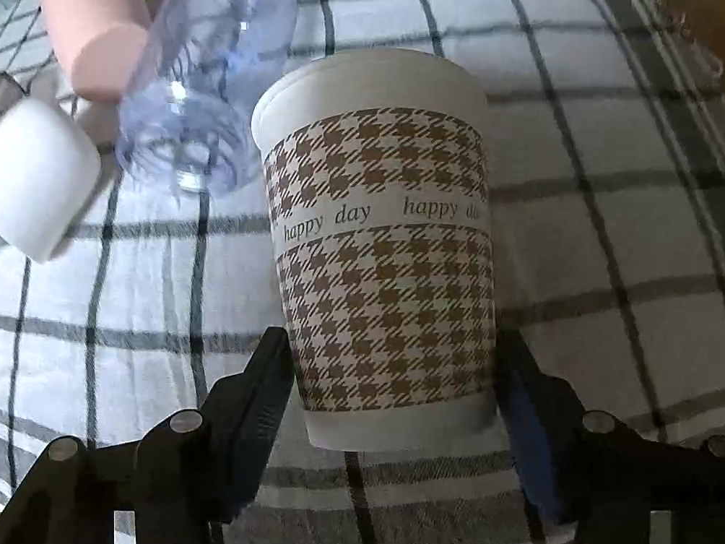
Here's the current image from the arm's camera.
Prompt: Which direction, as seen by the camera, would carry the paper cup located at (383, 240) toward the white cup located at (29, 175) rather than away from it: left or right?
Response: Left

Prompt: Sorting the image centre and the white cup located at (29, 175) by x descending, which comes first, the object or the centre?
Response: The centre

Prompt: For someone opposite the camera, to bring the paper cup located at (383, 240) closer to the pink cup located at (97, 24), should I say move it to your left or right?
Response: Right

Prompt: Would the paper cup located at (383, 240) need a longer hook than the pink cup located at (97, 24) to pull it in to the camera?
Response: No

